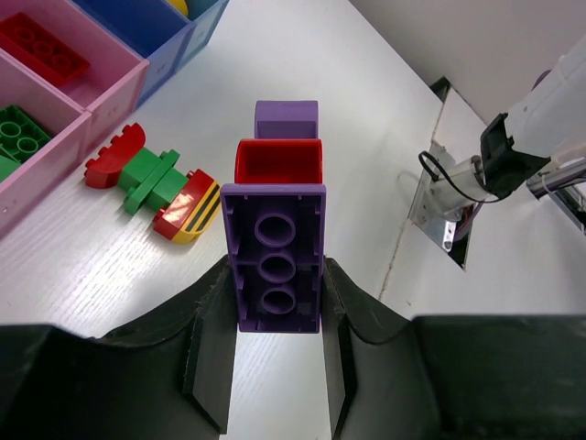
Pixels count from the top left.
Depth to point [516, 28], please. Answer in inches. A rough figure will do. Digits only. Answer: 25
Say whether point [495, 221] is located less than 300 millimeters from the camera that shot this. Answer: no
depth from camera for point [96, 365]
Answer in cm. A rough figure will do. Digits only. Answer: 5
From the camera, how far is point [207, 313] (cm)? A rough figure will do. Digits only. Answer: 9
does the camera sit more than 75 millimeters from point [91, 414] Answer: no
